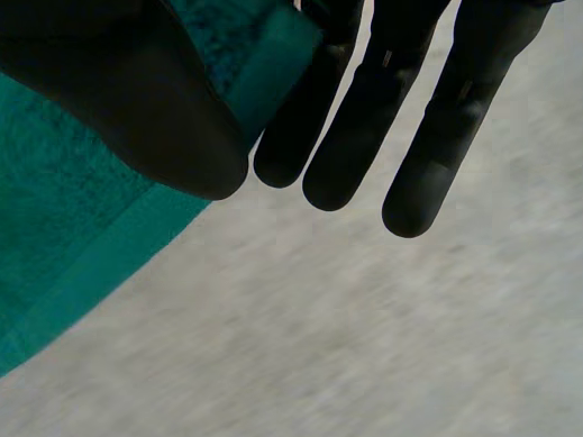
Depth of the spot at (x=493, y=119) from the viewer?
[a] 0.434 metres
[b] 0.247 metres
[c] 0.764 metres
[c] 0.764 metres
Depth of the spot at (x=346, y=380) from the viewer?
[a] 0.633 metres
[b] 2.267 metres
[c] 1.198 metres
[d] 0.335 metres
[a] 0.633 metres
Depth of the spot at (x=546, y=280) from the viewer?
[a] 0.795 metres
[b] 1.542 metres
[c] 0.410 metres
[a] 0.795 metres
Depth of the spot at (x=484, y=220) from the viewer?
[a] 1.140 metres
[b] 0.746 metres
[b] 0.746 metres
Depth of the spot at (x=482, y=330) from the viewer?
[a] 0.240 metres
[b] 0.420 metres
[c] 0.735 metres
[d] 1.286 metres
[c] 0.735 metres
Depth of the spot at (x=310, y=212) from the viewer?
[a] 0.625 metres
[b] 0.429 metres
[a] 0.625 metres
